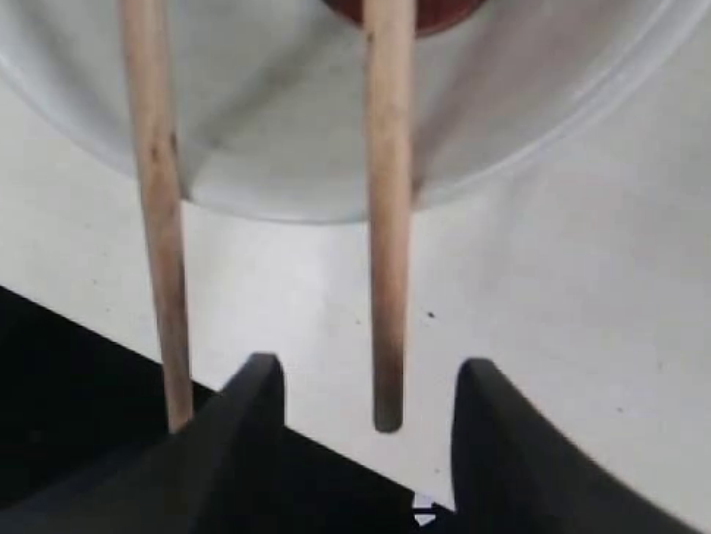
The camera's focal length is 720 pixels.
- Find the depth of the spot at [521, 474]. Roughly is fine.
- 83 millimetres.
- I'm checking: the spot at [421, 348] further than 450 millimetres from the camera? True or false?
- false
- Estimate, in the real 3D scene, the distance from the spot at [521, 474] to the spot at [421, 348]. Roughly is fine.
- Best guess: 99 millimetres.
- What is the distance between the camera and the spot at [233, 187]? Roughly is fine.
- It's 113 millimetres away.
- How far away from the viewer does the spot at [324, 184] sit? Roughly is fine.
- I'd say 109 millimetres.
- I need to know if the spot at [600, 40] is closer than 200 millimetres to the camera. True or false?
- true
